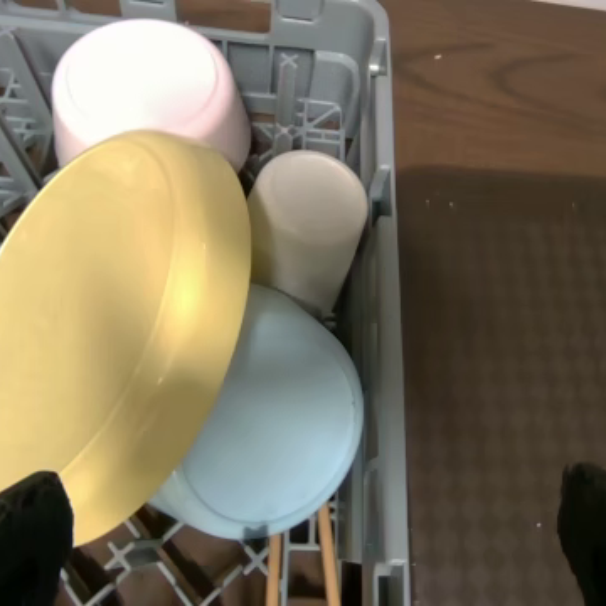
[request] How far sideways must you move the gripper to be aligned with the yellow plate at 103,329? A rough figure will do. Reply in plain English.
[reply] 7 cm to the left, roughly.
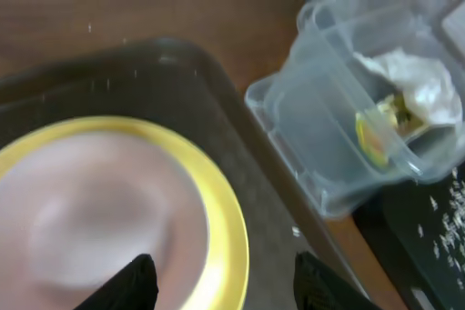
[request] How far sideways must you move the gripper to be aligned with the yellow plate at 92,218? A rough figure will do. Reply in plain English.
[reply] 9 cm to the left, roughly.
